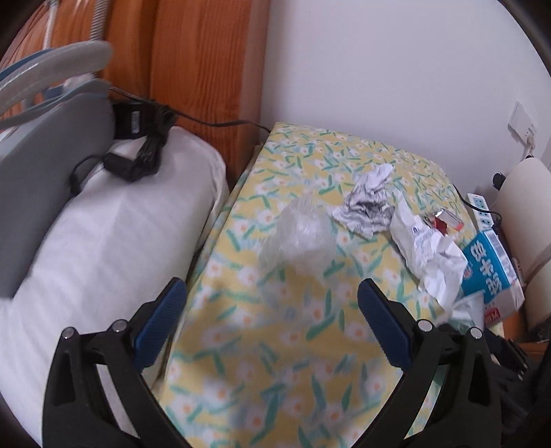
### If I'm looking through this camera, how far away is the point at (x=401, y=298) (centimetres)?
16.4

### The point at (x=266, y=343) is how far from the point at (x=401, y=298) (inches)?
5.1

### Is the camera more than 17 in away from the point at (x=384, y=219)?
no

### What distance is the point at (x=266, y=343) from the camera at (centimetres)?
13.4

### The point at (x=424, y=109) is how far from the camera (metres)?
0.311

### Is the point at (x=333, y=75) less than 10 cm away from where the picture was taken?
no

